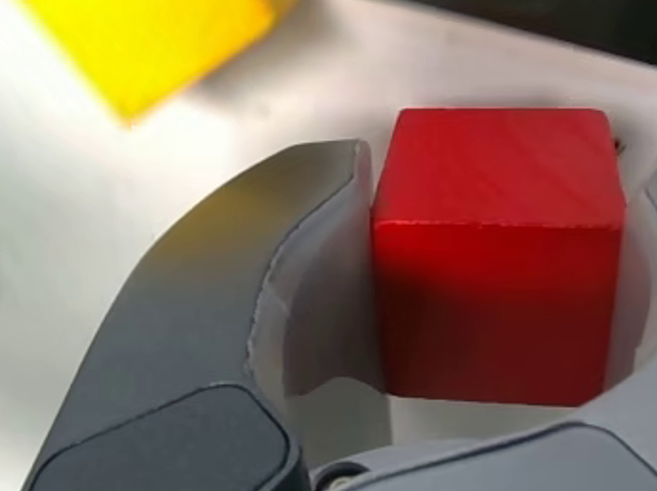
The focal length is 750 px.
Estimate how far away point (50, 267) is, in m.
0.222
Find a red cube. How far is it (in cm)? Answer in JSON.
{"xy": [497, 248], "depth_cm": 11.5}
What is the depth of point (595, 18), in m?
0.169
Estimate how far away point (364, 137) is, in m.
0.190
